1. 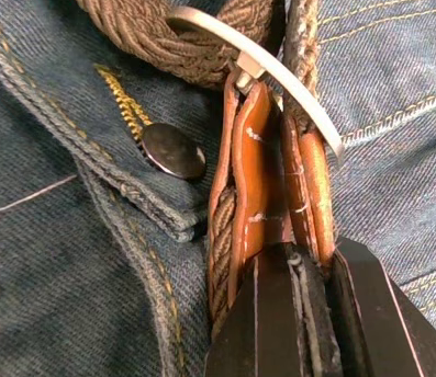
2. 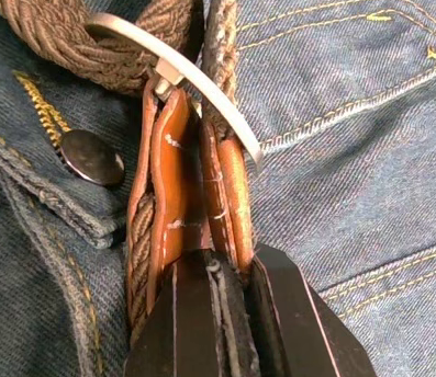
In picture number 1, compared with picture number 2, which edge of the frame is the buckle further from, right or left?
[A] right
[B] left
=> B
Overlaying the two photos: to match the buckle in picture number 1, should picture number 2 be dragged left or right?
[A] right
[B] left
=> A
